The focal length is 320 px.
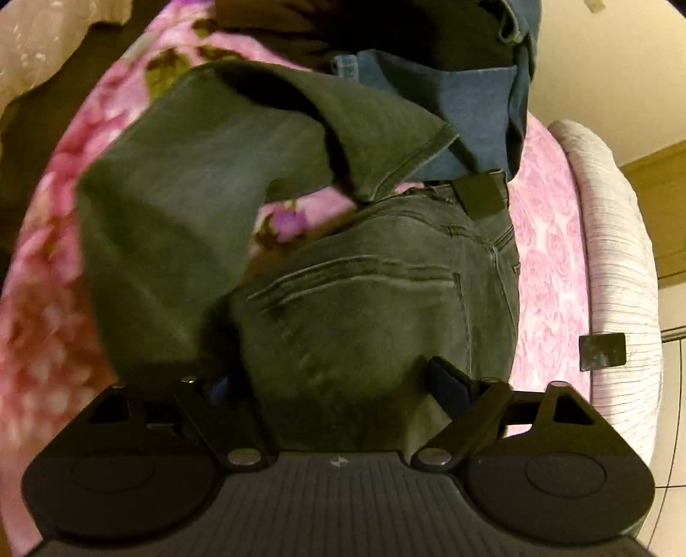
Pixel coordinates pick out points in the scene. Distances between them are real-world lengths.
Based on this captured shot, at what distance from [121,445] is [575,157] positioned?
1029 millimetres

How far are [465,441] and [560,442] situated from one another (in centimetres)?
2.3

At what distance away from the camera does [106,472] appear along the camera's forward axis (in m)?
0.044

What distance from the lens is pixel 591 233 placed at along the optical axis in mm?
586

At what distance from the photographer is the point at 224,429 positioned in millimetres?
66

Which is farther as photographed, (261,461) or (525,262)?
(525,262)

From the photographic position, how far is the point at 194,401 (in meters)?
0.076

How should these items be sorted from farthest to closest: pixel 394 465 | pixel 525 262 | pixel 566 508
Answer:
pixel 525 262 > pixel 394 465 > pixel 566 508

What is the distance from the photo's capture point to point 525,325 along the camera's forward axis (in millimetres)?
429

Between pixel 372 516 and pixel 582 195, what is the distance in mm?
916

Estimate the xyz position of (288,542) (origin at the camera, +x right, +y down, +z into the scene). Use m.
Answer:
(-0.007, 0.038, 0.037)

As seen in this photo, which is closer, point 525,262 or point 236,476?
point 236,476

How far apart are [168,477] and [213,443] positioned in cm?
1.5

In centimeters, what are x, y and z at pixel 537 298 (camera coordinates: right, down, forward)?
(33.9, 0.5, 46.3)

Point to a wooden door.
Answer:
(660, 214)

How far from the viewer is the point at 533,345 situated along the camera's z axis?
0.431 m

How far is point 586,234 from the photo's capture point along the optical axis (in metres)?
0.596

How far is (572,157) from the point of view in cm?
65.9
